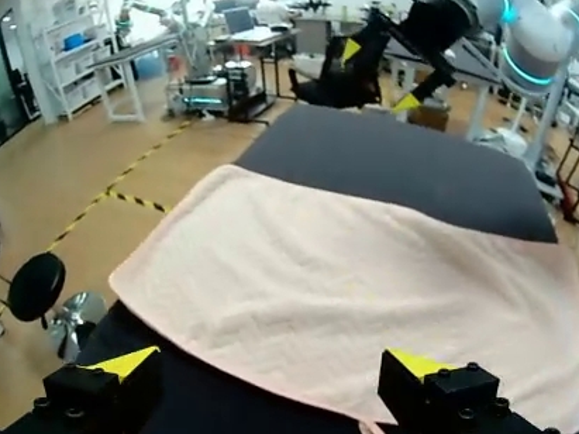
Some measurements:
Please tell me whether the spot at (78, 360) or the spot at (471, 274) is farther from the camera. the spot at (471, 274)
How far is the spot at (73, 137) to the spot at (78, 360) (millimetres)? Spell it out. two thousand nine hundred fifty-eight millimetres
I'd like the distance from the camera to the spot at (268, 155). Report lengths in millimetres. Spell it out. five hundred eighty-two millimetres
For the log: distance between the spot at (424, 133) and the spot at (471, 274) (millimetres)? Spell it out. four hundred twenty-two millimetres
